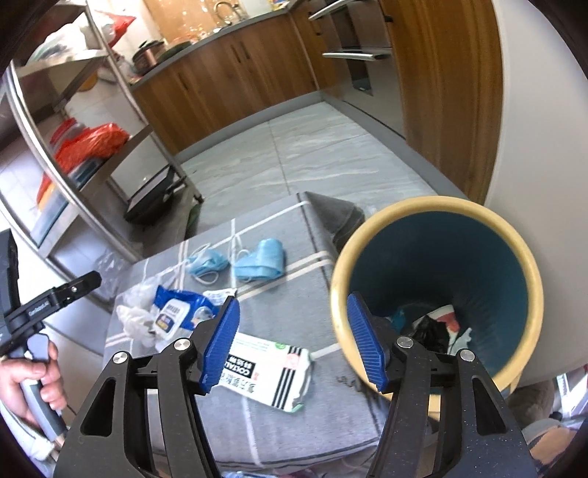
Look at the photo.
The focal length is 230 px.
**Question:** What distance separates pixel (181, 343) from the camera?
**Answer:** 7.3 cm

**Question:** Looking at this photo, what's the depth of pixel (240, 89)?
**Answer:** 128.2 cm

**Question:** Distance of pixel (210, 152) from the lens?
**Answer:** 147.6 cm

**Question:** I'd like the distance from the camera to pixel (212, 195).
**Answer:** 103.1 cm

**Question:** Looking at this photo, what's the depth of pixel (203, 172)?
**Answer:** 127.7 cm

**Question:** distance camera pixel (456, 283)
**Answer:** 32.2 cm

**Question:** Pixel (181, 343) to pixel (212, 195), how far?
**Answer:** 105.6 cm

